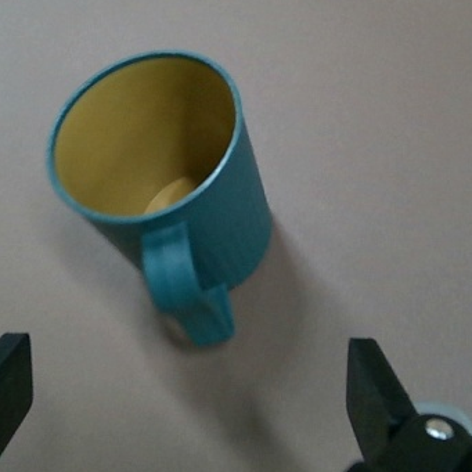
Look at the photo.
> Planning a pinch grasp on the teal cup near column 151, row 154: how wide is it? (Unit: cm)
~6.8 cm
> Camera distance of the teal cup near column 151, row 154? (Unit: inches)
~11.0 in
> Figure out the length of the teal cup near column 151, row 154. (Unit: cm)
~11.8 cm
